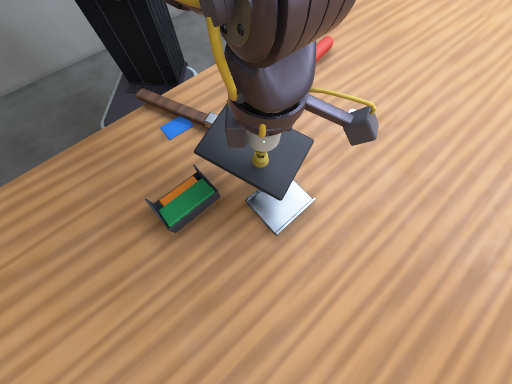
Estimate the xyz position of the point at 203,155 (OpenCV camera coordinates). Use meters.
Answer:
(-0.077, -0.054, 0.283)

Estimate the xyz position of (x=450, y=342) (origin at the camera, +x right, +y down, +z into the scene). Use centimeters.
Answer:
(29.2, 22.6, 29.0)

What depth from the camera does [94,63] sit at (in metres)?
1.543

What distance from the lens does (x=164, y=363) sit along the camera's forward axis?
10.66 inches

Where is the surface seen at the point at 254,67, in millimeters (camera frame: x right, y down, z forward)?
(-1, -78, 120)

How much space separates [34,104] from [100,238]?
6.013 feet

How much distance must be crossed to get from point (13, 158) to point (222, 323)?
5.938ft

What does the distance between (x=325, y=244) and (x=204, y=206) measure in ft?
0.723

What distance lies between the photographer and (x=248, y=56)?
0.360 ft

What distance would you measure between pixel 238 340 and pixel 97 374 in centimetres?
19.5

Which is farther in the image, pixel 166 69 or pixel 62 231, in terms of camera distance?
pixel 166 69

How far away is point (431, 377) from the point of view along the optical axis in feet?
0.901

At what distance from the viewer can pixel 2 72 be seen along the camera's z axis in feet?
4.334

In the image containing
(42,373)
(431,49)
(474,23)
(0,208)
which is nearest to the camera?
(42,373)

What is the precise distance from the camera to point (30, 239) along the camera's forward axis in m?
0.323

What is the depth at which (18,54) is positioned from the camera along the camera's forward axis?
1313 mm

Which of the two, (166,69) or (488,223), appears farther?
(166,69)

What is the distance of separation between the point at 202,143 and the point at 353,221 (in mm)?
293

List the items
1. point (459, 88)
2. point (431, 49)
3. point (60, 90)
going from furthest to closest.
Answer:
point (60, 90)
point (431, 49)
point (459, 88)

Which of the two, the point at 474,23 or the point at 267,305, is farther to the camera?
the point at 474,23

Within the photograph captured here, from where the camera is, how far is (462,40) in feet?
1.794

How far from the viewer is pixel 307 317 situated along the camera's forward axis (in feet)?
0.971

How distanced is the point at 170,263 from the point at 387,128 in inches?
20.30
